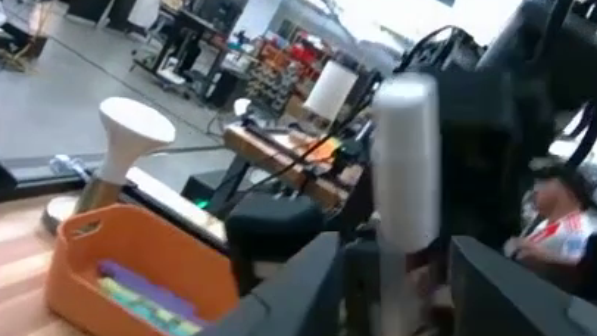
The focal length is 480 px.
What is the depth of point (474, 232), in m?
0.197
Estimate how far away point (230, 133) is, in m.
1.854
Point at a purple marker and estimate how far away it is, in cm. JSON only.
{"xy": [113, 270], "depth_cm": 54.9}
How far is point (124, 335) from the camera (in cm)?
44.6
